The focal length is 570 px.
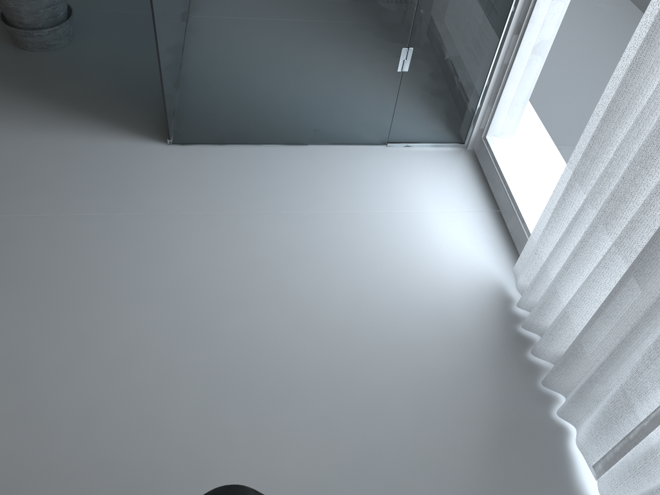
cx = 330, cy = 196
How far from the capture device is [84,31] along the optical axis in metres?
2.66

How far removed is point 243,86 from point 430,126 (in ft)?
2.43

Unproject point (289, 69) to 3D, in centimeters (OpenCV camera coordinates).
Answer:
(-14, -44, 197)

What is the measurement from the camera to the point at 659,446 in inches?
44.6

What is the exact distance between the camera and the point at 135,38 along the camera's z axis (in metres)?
2.66

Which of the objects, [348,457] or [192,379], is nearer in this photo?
[348,457]

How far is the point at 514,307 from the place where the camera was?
1.78 m

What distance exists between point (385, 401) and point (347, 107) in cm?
107

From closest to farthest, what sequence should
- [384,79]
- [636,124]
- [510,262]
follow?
[636,124] → [510,262] → [384,79]

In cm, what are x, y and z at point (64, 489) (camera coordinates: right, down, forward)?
(-60, 67, 129)

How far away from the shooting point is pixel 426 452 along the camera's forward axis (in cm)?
143

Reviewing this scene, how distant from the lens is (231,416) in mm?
1449

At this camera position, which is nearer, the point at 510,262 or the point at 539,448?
the point at 539,448

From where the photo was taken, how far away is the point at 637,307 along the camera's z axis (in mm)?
1264

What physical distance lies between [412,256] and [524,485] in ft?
2.41

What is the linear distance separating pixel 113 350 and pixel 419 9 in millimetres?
1395

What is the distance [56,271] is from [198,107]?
0.73 meters

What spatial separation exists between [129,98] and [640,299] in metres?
1.96

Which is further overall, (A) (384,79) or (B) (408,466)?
(A) (384,79)

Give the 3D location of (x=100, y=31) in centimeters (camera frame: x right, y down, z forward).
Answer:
(-107, -77, 267)

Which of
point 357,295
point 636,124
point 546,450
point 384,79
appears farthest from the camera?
point 384,79

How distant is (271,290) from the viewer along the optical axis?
173 centimetres

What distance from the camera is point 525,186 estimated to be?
1.99 m
